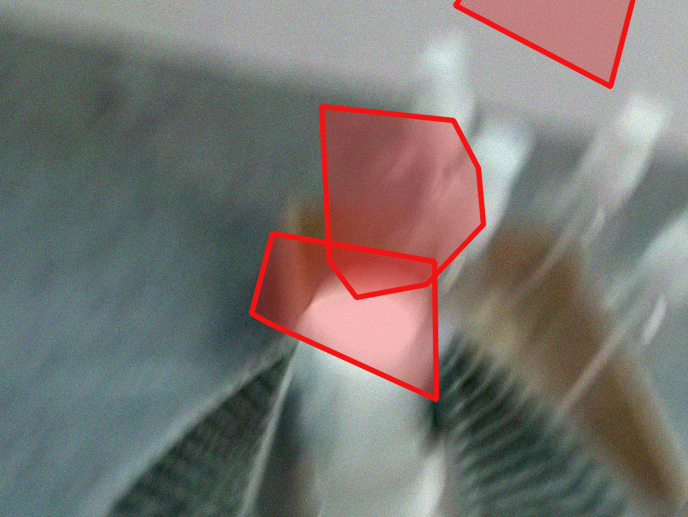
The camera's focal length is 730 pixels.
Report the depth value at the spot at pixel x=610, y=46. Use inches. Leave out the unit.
19.1

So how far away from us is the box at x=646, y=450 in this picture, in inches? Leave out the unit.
12.5

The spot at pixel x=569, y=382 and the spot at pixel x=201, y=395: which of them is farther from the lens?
spot at pixel x=569, y=382

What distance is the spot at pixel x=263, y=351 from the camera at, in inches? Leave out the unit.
13.2

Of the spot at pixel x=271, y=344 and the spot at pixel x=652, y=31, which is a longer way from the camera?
spot at pixel x=652, y=31

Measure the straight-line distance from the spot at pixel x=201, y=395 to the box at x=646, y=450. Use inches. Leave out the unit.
7.6

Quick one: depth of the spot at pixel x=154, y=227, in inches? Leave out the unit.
14.7

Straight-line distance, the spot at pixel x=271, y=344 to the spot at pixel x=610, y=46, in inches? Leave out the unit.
12.3

